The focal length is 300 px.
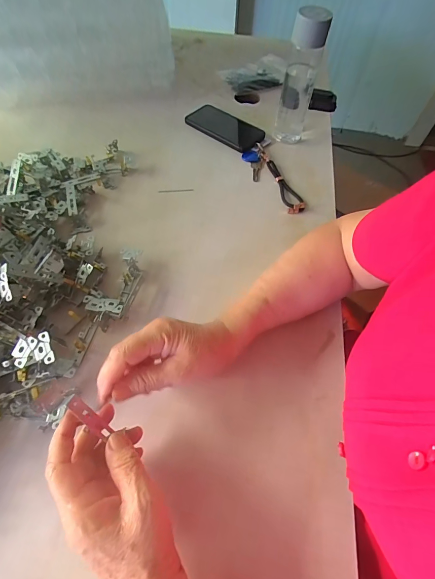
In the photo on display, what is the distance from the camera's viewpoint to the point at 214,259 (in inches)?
18.57

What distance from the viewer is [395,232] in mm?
316

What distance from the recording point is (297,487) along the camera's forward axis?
31.7cm

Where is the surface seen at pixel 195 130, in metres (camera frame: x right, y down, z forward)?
(-0.047, -0.342, 0.646)

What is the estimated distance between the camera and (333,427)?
1.124 ft

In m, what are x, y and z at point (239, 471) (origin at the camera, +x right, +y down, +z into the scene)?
(0.024, 0.196, 0.323)

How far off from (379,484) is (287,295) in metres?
0.196

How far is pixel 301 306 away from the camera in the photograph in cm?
37.5

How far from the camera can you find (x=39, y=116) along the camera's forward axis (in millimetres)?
647

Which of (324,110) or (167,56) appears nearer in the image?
(167,56)

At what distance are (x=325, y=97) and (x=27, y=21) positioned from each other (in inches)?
23.53

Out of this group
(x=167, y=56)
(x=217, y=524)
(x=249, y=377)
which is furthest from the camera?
(x=167, y=56)

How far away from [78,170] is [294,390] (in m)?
0.496

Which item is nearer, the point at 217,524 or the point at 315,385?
the point at 217,524

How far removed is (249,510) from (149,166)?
0.541 m

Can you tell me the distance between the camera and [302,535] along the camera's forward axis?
29.7cm

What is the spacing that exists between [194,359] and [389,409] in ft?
0.553

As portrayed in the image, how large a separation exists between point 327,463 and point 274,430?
62mm

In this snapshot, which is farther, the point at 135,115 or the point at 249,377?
the point at 135,115

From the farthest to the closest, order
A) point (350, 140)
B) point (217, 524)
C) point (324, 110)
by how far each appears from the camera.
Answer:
1. point (350, 140)
2. point (324, 110)
3. point (217, 524)

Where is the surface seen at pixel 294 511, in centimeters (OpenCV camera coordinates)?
(7.9, 22.7, 30.7)

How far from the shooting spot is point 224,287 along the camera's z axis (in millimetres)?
437

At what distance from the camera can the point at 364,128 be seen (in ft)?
6.924
